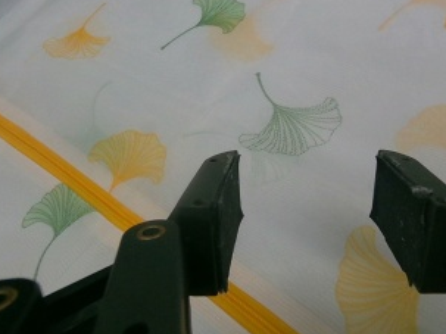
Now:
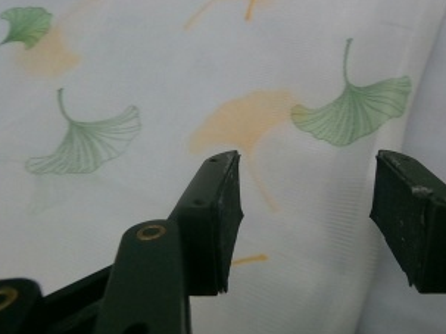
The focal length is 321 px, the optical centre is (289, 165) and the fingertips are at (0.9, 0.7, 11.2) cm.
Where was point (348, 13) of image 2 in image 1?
out of view
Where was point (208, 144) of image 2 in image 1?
[416, 145]
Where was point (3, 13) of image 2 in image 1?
out of view
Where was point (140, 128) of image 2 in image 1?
[341, 120]
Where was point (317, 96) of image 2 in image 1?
out of view
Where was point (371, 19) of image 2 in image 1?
out of view
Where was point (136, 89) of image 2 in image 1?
[333, 82]
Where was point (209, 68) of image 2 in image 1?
[409, 71]
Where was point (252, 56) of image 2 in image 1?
out of view
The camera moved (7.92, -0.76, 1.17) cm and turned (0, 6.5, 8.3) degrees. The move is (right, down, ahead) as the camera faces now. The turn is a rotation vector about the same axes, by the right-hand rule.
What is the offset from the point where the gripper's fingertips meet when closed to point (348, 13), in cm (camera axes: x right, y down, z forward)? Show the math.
Match in image 1: out of view, so can't triangulate
Depth by eye ~ 16.3 cm
Right of the camera = (x - centre x) * depth / focal length = (348 - 289) * 16.3 / 321 = 3.0 cm
Down from the camera = (y - centre y) * depth / focal length = (13 - 165) * 16.3 / 321 = -7.7 cm
Offset = (right, down, depth) - fingertips = (3.0, -7.7, 16.3) - (0.9, 0.7, 11.2) = (2.1, -8.4, 5.1) cm
Between the fingers? no
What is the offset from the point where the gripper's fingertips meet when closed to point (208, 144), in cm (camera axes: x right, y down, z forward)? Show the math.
Match in image 1: (416, 145)
Lens distortion: small
With the camera's turn undone = (416, 145) rotated by (0, -6.5, -8.3) degrees = (372, 131)
Parallax in x = 372 - 208 = 164 px
Pixels from centre = 372 - 289 = 83 px
Depth = (focal length * move right - pixels from centre * move ahead) / parallax = (321 * 7.92 - 83 * 1.17) / 164 = (2542.32 - 97.11) / 164 = 2445.21 / 164 = 14.9 cm
Right of the camera = (x - centre x) * depth / focal length = (208 - 289) * 14.9 / 321 = -3.8 cm
Down from the camera = (y - centre y) * depth / focal length = (144 - 165) * 14.9 / 321 = -1.0 cm
Offset = (right, down, depth) - fingertips = (-3.8, -1.0, 14.9) - (0.9, 0.7, 11.2) = (-4.7, -1.7, 3.7) cm
Between the fingers? no
